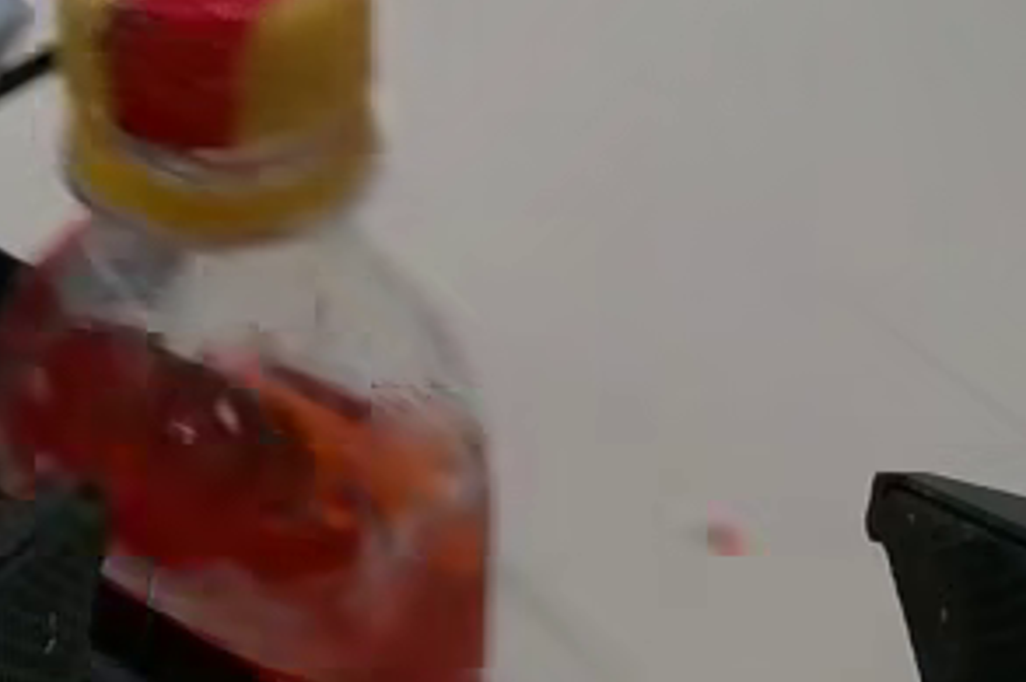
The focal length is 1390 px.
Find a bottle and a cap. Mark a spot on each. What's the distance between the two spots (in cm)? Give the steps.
Bottle: at (211, 354), depth ≈ 15.3 cm
Cap: at (211, 1), depth ≈ 12.5 cm
Offset across the image ≈ 3.2 cm
Depth offset = 15.3 - 12.5 = 2.8 cm
Distance = √(offset across the image² + depth offset²) = √(3.2² + 2.8²) = 4.3 cm
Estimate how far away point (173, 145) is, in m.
0.13
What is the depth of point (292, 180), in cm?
13.8
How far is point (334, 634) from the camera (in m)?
0.17
